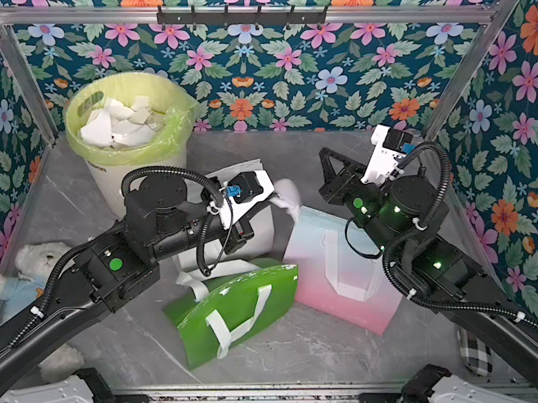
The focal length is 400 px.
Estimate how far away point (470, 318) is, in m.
0.481
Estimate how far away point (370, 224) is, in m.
0.571
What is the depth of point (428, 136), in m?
1.247
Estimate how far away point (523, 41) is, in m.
0.893
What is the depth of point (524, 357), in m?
0.444
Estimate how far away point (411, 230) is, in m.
0.487
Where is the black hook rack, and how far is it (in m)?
(222, 19), 0.938 m
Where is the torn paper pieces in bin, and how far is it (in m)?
(136, 124), 0.907 m
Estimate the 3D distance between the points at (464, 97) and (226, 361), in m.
0.941
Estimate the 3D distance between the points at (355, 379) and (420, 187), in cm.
50.3
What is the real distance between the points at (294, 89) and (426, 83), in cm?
37.7
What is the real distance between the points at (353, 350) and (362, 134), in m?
0.657
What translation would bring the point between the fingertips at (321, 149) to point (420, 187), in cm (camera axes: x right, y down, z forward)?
8.1, 5.8, -17.5
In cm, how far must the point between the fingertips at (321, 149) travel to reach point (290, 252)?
23.6
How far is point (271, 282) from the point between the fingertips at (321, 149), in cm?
24.9
